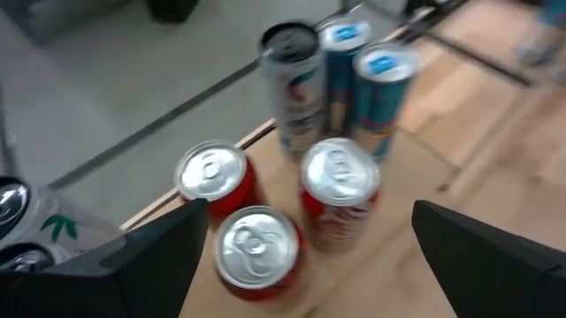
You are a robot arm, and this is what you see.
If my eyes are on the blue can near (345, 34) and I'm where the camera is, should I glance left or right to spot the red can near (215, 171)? left
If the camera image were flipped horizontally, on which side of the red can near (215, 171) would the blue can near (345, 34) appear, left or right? left
